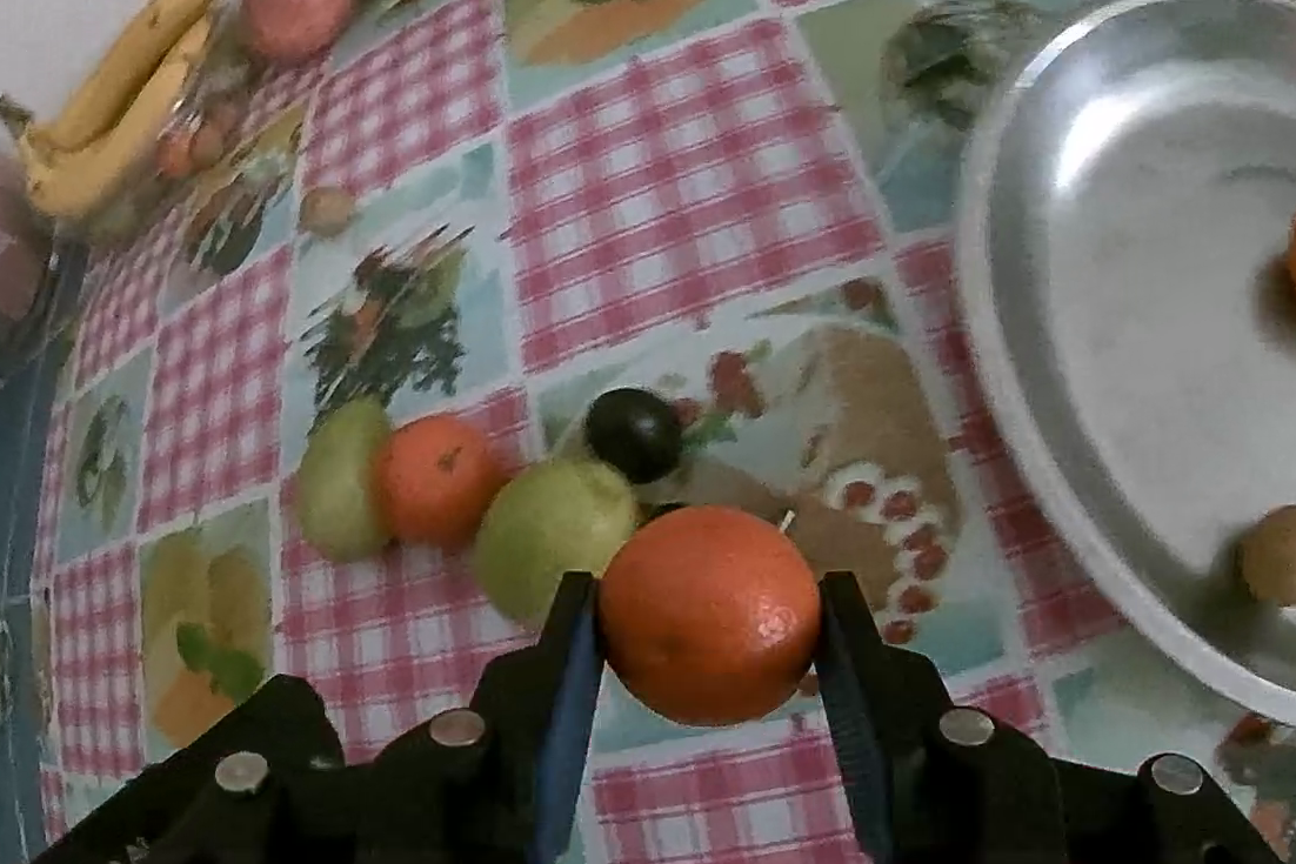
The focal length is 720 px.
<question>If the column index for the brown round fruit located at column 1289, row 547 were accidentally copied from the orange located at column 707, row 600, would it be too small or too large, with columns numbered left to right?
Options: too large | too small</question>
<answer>too small</answer>
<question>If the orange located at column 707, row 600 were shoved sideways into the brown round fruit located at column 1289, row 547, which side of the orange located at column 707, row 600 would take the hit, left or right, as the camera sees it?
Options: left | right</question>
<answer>right</answer>
